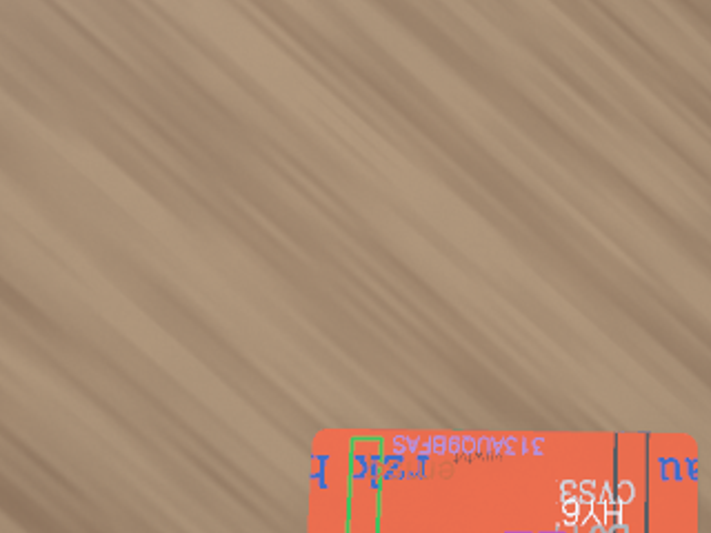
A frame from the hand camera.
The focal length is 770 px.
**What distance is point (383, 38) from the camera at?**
174mm

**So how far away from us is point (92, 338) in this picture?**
170mm

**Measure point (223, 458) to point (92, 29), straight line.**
96mm

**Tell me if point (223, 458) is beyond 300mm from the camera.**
No

